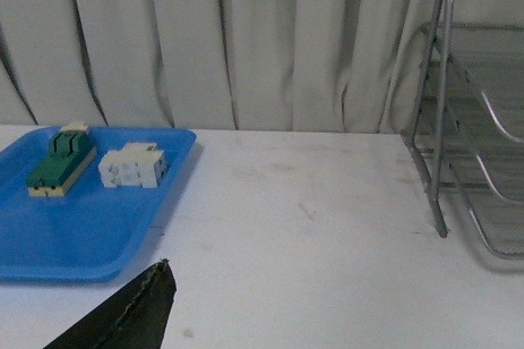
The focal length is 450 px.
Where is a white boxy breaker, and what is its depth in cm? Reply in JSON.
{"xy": [130, 167], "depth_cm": 59.6}
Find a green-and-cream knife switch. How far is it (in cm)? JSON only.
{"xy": [61, 162], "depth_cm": 61.0}
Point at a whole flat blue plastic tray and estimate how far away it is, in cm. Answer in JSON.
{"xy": [61, 222], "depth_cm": 54.2}
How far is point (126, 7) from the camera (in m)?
0.634
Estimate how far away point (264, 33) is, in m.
0.661
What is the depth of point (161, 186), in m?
0.577
